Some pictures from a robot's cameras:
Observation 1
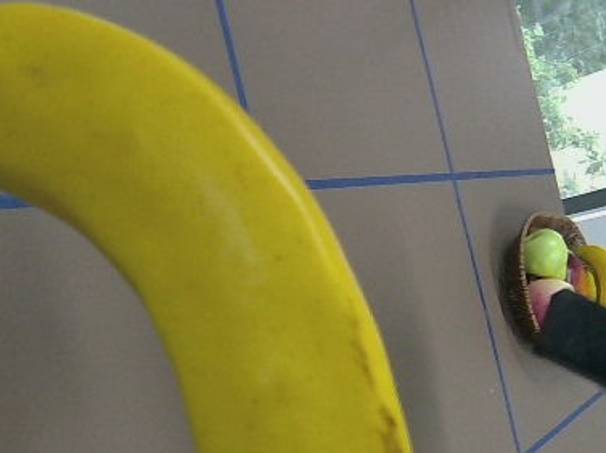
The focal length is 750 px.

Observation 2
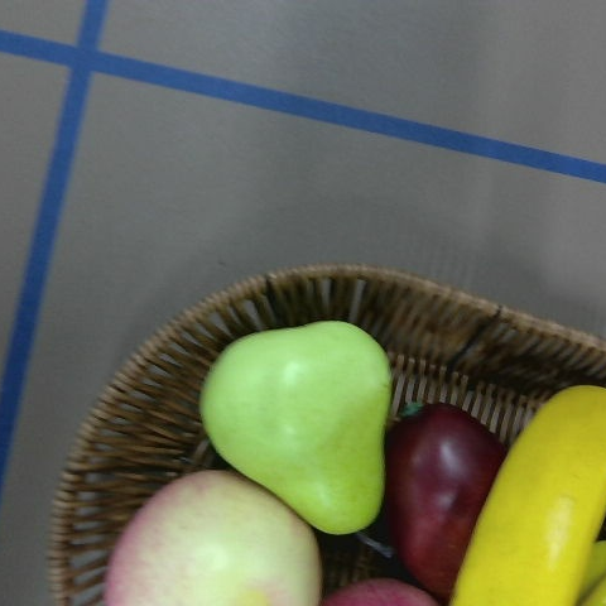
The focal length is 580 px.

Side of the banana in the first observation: left.
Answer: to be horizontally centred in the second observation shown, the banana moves left.
